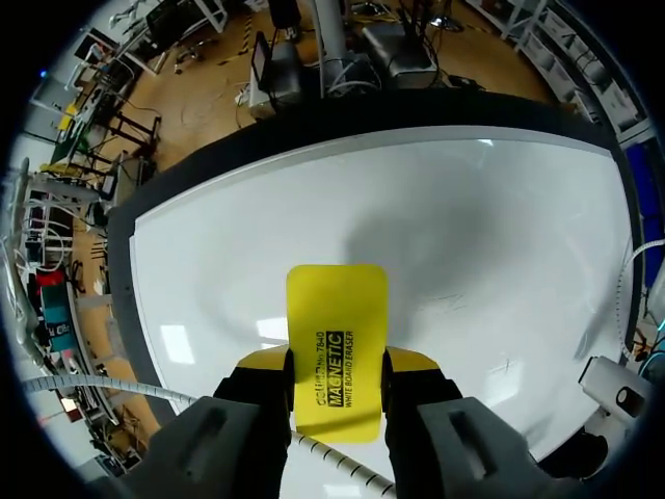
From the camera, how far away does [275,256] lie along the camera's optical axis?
0.18 m

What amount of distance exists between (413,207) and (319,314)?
120 millimetres

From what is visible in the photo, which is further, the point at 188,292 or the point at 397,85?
the point at 397,85

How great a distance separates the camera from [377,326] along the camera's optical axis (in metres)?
0.09

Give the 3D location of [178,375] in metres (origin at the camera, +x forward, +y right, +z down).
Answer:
(0.201, -0.214, 0.163)

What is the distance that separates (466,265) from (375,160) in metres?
0.12

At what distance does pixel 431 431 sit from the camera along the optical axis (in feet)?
0.13

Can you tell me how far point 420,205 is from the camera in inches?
6.59

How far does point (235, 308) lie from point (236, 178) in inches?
4.94

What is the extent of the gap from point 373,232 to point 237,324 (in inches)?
5.97

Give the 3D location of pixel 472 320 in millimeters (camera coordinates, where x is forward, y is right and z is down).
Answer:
(160, 117, 58)

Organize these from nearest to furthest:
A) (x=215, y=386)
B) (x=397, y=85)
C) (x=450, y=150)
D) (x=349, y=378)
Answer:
(x=349, y=378) → (x=450, y=150) → (x=215, y=386) → (x=397, y=85)

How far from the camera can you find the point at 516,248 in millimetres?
154

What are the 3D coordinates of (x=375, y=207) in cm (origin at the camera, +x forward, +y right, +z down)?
(17.2, 3.0, -3.8)

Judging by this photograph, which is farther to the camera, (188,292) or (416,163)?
(188,292)

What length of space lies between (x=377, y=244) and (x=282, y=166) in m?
0.11

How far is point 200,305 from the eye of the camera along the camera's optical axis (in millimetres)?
193

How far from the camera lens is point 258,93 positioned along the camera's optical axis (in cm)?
66.4

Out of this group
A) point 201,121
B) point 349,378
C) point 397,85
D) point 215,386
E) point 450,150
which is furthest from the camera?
point 201,121

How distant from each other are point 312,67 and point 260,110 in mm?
366

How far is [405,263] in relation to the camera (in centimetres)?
16.9

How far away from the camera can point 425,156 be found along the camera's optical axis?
16.7cm

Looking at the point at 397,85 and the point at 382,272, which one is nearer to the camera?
the point at 382,272
